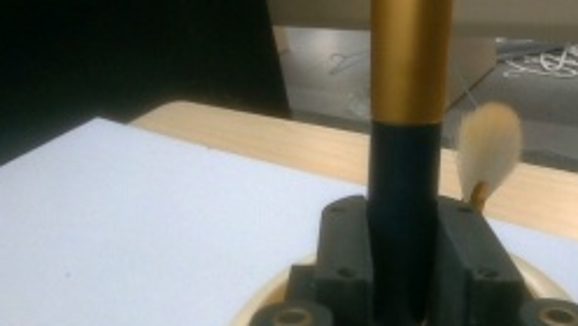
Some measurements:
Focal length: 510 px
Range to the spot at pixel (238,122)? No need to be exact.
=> 54 cm.
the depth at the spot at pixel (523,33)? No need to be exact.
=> 130 cm.
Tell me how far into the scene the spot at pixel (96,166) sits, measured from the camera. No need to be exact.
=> 48 cm.
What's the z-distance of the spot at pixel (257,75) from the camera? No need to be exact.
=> 130 cm.
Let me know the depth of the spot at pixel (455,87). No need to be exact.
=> 166 cm.
